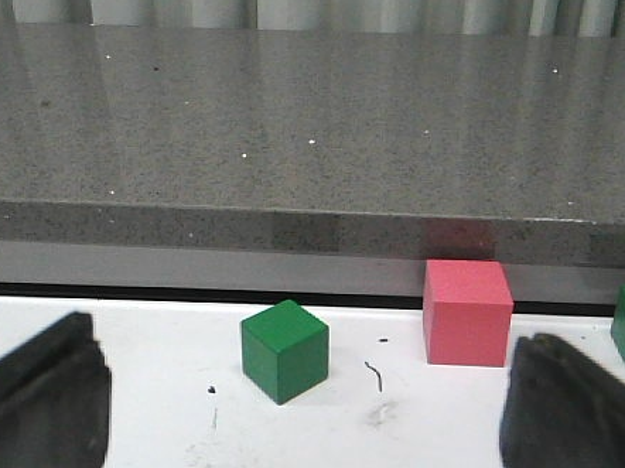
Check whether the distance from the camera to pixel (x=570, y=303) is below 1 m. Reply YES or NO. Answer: YES
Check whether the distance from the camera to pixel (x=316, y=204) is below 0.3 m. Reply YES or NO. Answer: NO
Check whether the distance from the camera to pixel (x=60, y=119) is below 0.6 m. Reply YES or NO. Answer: NO
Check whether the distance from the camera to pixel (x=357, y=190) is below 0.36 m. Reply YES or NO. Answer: NO
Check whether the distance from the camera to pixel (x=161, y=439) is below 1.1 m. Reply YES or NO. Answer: YES
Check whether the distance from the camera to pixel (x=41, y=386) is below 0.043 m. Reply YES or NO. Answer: NO
